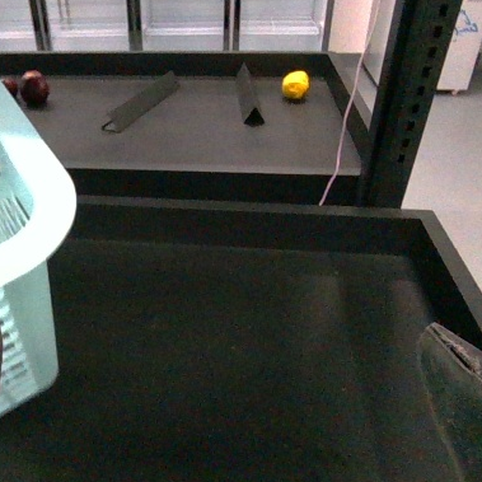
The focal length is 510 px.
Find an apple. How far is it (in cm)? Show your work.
Location: (33, 83)
Edge pixels: (34, 70), (34, 106)
Size in pixels = 106 - 70 = 36 px
Actual size ~ 9.4 cm
Depth = focal length * actual size / size in pixels = 510 * 9.4 / 36 = 133.2 cm
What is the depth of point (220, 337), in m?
0.65
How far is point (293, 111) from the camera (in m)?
1.27
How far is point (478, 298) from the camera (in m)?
0.60
